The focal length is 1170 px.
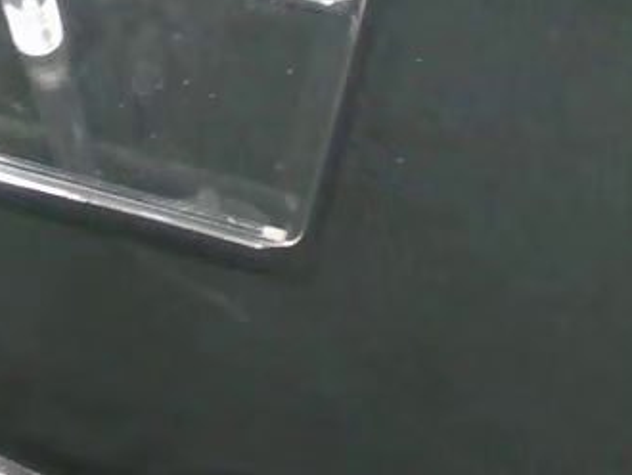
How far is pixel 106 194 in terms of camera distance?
36.1 cm

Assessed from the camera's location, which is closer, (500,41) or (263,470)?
(263,470)

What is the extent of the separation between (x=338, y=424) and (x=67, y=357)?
8.2 cm

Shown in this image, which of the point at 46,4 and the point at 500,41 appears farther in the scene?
the point at 500,41

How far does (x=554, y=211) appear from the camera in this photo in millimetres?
374

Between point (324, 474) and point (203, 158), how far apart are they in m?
0.104

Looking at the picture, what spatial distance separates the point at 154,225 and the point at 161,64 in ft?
0.183

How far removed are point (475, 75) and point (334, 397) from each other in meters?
0.118

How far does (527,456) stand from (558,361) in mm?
30

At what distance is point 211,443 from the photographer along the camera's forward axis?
340 millimetres

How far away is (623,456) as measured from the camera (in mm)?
350

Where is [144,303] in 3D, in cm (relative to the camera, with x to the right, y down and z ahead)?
(-5.2, 2.0, 35.1)

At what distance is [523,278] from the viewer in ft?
1.199

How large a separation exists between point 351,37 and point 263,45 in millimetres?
30

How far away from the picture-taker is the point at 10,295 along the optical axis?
34.8cm

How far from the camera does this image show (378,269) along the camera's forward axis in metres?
0.362

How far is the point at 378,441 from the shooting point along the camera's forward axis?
345mm

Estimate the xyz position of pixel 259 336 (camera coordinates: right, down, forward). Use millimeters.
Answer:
(-17, 30, 351)

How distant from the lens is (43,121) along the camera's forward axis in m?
0.367

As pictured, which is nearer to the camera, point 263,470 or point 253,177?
point 263,470

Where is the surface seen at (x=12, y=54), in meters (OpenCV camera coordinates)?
(-0.099, -0.060, 0.374)
